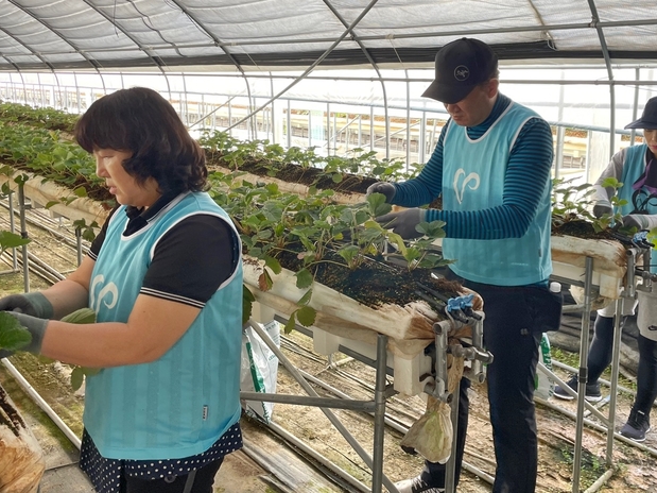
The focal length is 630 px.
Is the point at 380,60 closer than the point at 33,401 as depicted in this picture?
No

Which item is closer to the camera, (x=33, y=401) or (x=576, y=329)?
(x=33, y=401)

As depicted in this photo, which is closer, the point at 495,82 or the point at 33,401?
the point at 495,82

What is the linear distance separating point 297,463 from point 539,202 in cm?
171

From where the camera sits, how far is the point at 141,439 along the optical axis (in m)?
1.30

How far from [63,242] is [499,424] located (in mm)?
5815

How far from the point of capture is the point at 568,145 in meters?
5.98

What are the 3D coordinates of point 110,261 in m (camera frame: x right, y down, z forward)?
(-0.46, 0.03, 1.36)

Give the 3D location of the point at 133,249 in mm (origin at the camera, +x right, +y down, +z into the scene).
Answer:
(-395, 5, 1291)

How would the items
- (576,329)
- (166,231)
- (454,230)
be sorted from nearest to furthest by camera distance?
(166,231) → (454,230) → (576,329)

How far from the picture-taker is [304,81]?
8.29 m

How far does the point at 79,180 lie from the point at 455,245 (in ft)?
7.06

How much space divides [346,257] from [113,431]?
31.5 inches

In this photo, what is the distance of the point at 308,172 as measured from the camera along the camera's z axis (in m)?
4.26

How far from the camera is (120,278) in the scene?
51.2 inches

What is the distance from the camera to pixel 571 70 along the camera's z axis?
17.2ft

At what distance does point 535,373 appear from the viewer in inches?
82.5

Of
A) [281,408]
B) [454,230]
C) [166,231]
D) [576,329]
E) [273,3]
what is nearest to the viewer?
[166,231]

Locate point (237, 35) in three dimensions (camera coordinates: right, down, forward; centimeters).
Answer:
(-100, -231, 694)

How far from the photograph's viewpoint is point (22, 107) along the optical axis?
844 centimetres

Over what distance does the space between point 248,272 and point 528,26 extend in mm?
3093

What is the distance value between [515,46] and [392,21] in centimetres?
104

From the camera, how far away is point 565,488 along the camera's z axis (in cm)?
280
